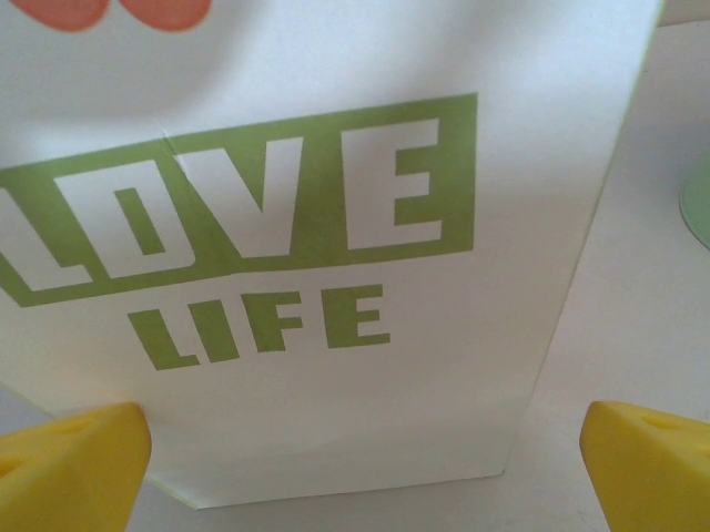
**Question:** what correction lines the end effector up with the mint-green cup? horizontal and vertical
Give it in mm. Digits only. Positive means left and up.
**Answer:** [-156, 8]

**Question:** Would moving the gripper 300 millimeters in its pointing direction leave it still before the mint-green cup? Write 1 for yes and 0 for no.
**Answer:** 0

